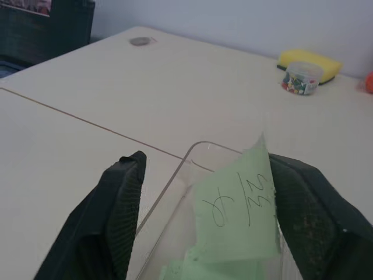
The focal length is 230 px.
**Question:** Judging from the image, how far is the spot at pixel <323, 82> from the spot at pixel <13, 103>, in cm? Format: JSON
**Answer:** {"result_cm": 54.6}

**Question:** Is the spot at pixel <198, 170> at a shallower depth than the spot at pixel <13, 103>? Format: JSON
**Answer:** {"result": true}

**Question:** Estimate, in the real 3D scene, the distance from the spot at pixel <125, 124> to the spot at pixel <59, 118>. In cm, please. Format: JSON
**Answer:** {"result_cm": 9.5}

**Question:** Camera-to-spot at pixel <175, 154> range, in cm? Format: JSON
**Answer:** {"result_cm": 27.4}

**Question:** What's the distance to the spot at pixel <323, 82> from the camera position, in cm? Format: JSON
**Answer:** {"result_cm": 45.1}

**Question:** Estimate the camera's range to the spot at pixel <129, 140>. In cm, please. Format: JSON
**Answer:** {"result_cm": 29.2}

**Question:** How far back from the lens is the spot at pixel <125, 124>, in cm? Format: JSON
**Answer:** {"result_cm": 31.2}

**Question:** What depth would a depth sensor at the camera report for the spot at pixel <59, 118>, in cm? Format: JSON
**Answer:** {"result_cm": 31.8}

